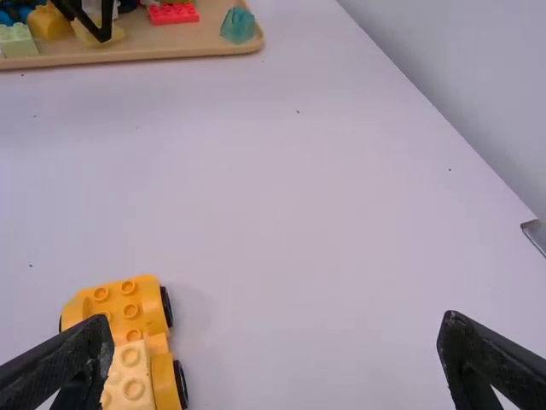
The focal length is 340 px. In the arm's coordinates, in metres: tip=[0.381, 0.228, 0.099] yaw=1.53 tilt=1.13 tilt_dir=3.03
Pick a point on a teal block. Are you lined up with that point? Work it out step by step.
Teal block: pixel (238, 25)
Where the gripper would land if lowered vertically: (246, 406)
Error right in the image: about -0.032 m
Error up in the image: about 0.420 m
Image right, in the arm's axes = (cos(yaw), sin(yaw)) = (cos(1.53), sin(1.53)) = (0.041, 0.999)
Image up, in the arm's axes = (-sin(yaw), cos(yaw)) = (-0.999, 0.041)
Move = error right * image right + error up * image up = -0.032 * (0.041, 0.999) + 0.420 * (-0.999, 0.041) = (-0.421, -0.015) m
Goal = tip + move = (0.381, 0.228) + (-0.421, -0.015) = (-0.040, 0.213) m
Distance to move = sqrt((-0.421)^2 + (-0.015)^2) = 0.421 m
Lined up (within 0.02 m)? 0.421 >= 0.02, so no
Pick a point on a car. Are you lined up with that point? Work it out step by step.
Car: pixel (128, 334)
Where the gripper would land if lowered vertically: (246, 406)
Error right in the image: about -0.072 m
Error up in the image: about 0.032 m
Image right, in the arm's axes = (cos(yaw), sin(yaw)) = (cos(1.53), sin(1.53)) = (0.041, 0.999)
Image up, in the arm's axes = (-sin(yaw), cos(yaw)) = (-0.999, 0.041)
Move = error right * image right + error up * image up = -0.072 * (0.041, 0.999) + 0.032 * (-0.999, 0.041) = (-0.035, -0.071) m
Goal = tip + move = (0.381, 0.228) + (-0.035, -0.071) = (0.346, 0.157) m
Distance to move = sqrt((-0.035)^2 + (-0.071)^2) = 0.079 m
Lined up (within 0.02 m)? 0.079 >= 0.02, so no
